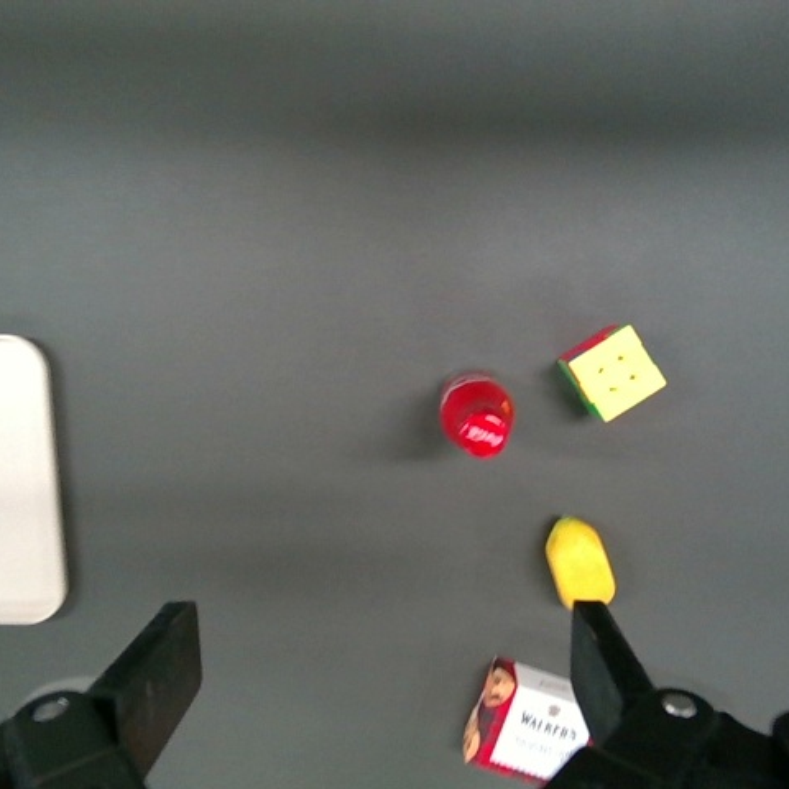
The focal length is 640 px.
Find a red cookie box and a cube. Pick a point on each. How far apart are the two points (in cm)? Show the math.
Red cookie box: at (528, 724), depth ≈ 54.7 cm
Cube: at (612, 373), depth ≈ 49.8 cm
Offset across the image ≈ 30.8 cm
Depth offset = 54.7 - 49.8 = 4.9 cm
Total distance = sqrt(offset across the image^2 + depth offset^2) = sqrt(30.8^2 + 4.9^2) = 31.2 cm
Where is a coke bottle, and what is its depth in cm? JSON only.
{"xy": [477, 418], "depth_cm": 37.8}
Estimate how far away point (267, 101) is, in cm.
53.5
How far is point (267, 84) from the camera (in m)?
0.53
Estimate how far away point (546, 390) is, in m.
0.56
